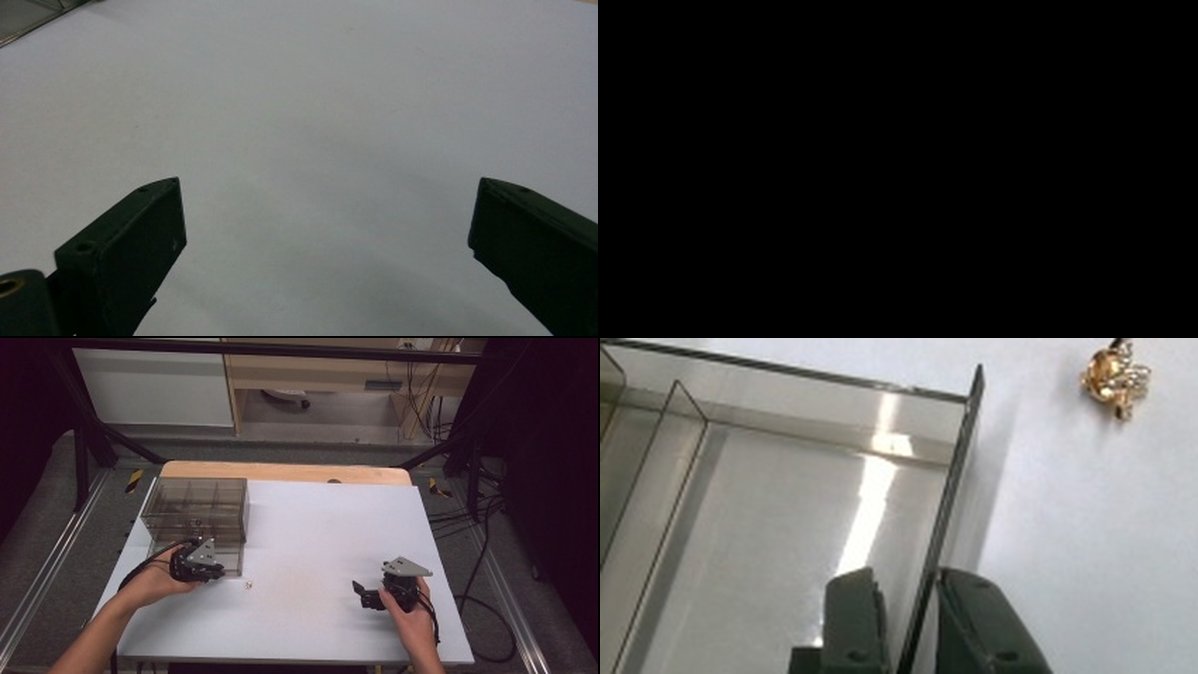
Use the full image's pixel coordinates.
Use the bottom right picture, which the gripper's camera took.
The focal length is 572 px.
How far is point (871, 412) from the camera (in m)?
0.12
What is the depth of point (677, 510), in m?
0.13
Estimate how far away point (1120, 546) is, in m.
0.12
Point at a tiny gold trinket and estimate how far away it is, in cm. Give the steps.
Location: (1118, 378)
Edges: (1099, 402), (1134, 356)
Size in pixels = sqrt((1134 - 1099)^2 + (402 - 356)^2) = 58 px
Real size ≈ 1.2 cm
Distance from the camera = focal length * real size / size in pixels = 572 * 1.2 / 58 = 11.8 cm
